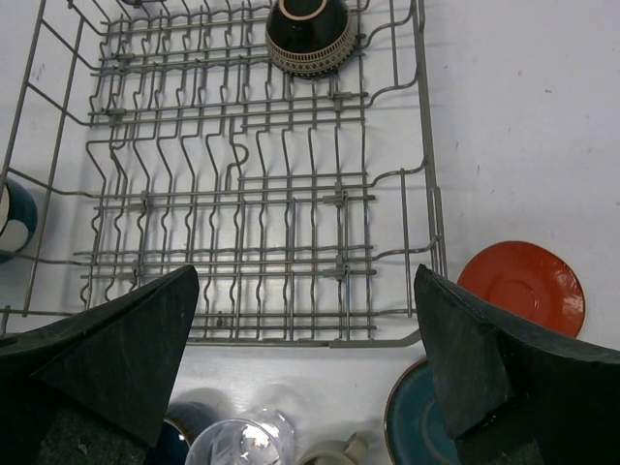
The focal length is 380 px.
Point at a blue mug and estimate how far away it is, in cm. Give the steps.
Location: (17, 207)
Edge pixels: (18, 184), (18, 251)
Size in pixels = 251 - 184 = 67 px
Real size ≈ 7.7 cm
Depth = focal length · real size / size in pixels = 380 · 7.7 / 67 = 43.7 cm
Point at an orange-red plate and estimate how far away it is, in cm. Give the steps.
Location: (515, 275)
Edge pixels: (474, 257), (584, 305)
Size in pixels = √((584 - 474)² + (305 - 257)²) = 120 px
Real size ≈ 11.1 cm
Depth = focal length · real size / size in pixels = 380 · 11.1 / 120 = 35.1 cm
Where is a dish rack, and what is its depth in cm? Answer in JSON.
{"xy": [167, 150], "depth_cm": 47.3}
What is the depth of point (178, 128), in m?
0.479
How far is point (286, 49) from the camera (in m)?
0.439
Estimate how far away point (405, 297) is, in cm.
39.6
